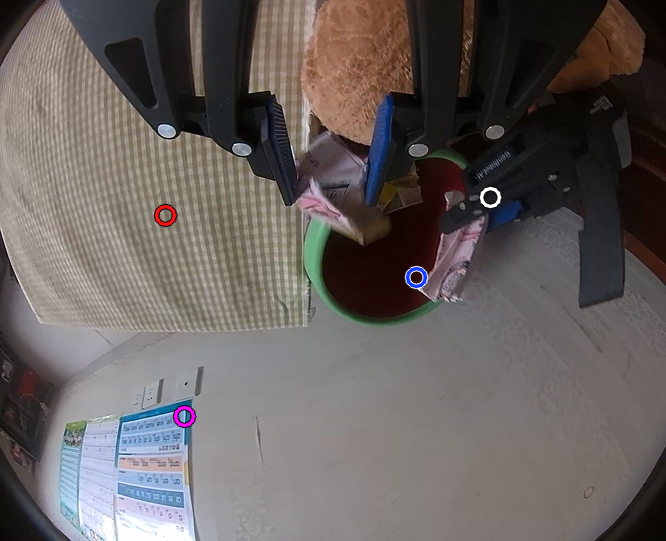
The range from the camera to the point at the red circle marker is 8.9 inches.
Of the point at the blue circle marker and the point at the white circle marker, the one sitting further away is the point at the blue circle marker.
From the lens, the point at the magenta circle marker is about 17.8 inches away.
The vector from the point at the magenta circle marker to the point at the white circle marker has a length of 27.2 inches.
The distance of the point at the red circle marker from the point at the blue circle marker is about 14.0 inches.
